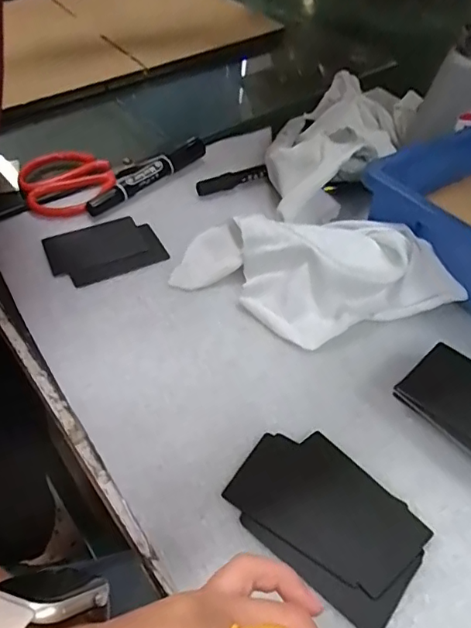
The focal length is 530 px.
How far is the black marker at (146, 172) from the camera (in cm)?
52.2
